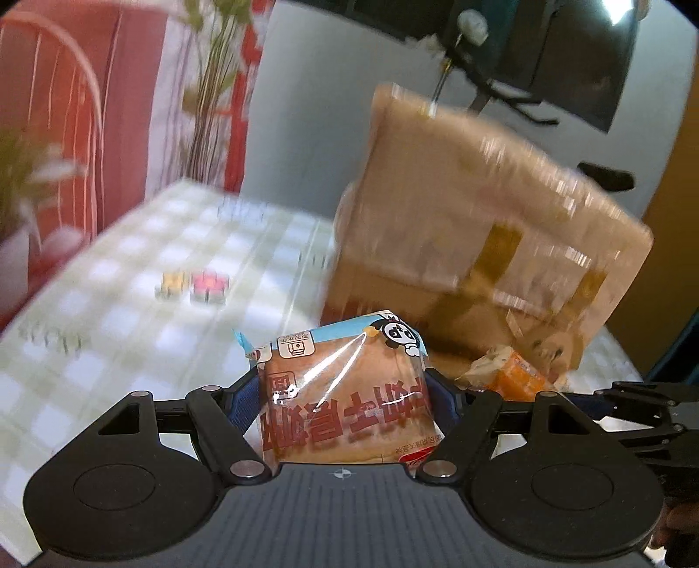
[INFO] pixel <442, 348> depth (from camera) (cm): 30.6
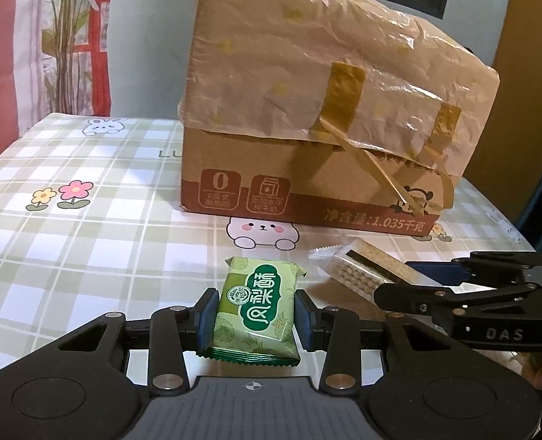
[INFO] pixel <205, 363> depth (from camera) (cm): 16.2
